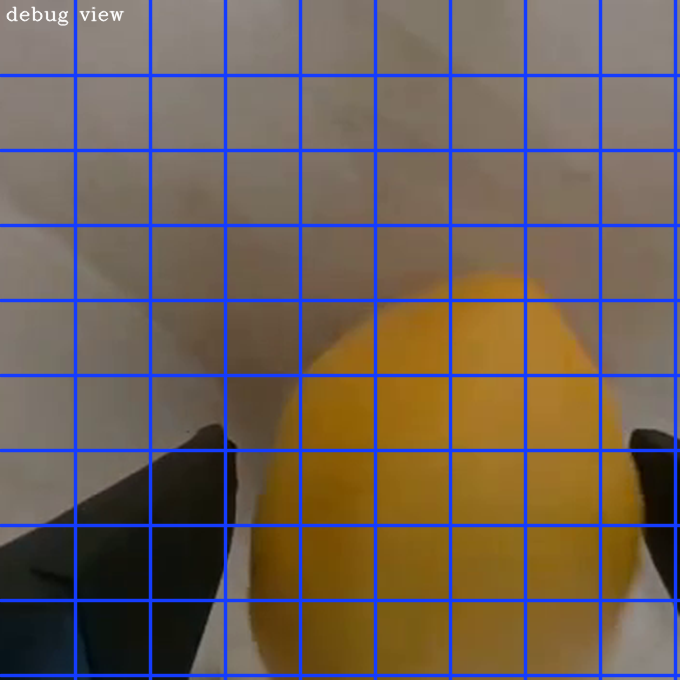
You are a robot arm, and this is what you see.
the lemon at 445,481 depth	74 mm
